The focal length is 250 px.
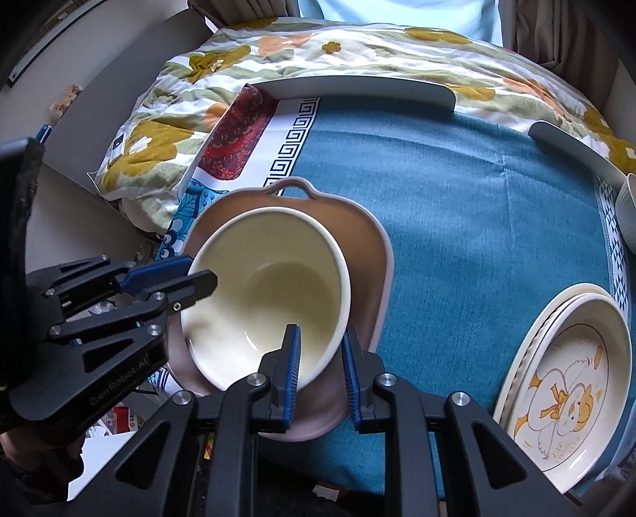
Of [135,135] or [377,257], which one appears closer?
[377,257]

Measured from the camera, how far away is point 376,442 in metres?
0.147

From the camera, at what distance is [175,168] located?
1.579ft

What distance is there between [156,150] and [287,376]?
0.699 meters

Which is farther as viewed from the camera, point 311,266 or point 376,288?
point 311,266

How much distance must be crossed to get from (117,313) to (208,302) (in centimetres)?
7.4

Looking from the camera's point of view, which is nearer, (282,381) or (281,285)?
(282,381)

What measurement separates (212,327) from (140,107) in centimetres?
96.8

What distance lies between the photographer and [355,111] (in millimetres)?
238

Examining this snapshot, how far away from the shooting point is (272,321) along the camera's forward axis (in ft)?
0.531

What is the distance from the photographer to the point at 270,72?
601 millimetres

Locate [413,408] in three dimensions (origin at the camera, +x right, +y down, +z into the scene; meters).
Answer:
(0.029, 0.042, 0.062)

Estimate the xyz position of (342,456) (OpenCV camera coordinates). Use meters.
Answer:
(0.019, 0.143, 0.149)

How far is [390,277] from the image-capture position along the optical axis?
0.392 feet

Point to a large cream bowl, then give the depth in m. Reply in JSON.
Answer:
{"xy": [266, 294], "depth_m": 0.164}

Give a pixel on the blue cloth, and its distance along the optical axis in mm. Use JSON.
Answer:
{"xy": [457, 199], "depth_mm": 185}

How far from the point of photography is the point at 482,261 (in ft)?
0.545

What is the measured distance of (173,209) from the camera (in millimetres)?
498

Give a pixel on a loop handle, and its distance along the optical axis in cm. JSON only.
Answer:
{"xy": [303, 183], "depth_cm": 15.0}

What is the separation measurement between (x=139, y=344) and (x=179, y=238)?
0.639 ft
